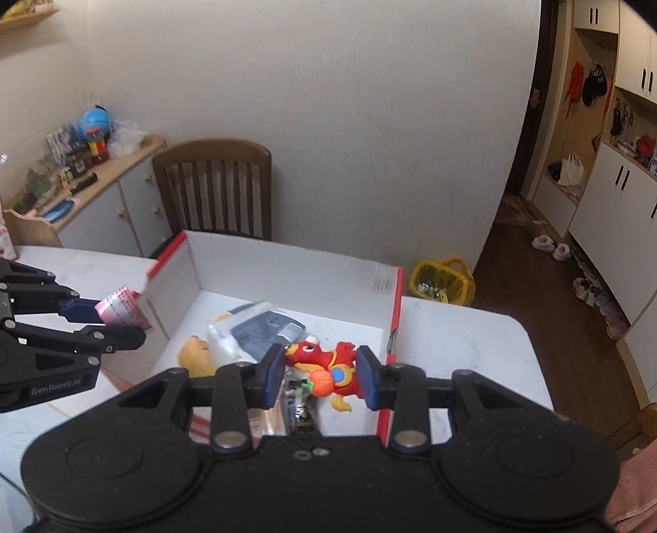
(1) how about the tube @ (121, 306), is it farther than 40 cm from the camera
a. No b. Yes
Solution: a
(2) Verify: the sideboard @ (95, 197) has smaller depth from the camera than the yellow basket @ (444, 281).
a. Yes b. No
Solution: a
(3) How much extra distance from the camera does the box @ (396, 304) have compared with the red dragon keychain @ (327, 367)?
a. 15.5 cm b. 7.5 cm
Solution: a
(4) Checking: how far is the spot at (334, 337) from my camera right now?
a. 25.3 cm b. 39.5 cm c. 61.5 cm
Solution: b
